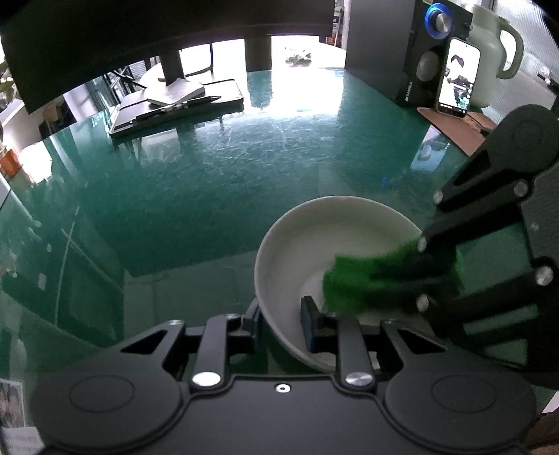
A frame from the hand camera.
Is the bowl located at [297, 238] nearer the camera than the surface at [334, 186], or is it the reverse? bowl located at [297, 238]
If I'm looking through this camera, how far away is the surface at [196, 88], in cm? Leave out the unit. 37.2
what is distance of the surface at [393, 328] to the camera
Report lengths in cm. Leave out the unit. 9.0
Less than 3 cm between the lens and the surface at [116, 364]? No
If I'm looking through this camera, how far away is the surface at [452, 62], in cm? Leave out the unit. 30.9
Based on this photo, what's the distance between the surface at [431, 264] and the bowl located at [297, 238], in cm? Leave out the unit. 8.5
